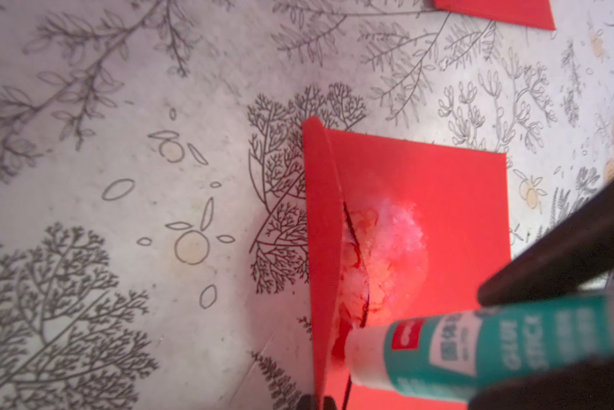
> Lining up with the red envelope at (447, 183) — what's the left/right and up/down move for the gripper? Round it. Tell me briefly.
You'd go 2 in right and 2 in up.
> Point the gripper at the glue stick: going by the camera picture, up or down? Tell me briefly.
Go up.
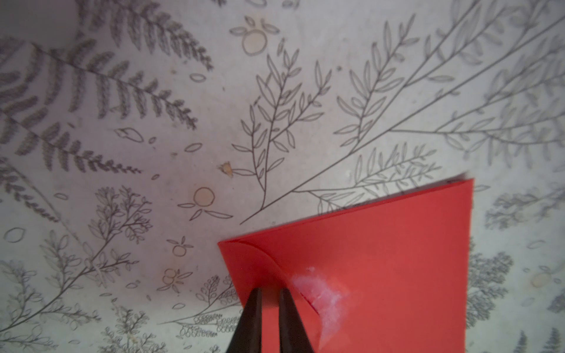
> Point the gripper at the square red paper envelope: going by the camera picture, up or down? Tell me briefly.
Go up.
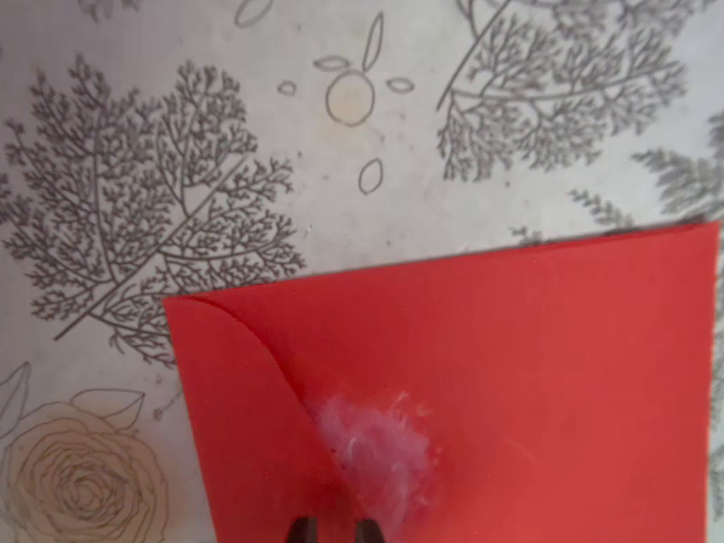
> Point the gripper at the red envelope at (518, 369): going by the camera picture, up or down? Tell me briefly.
Go up.
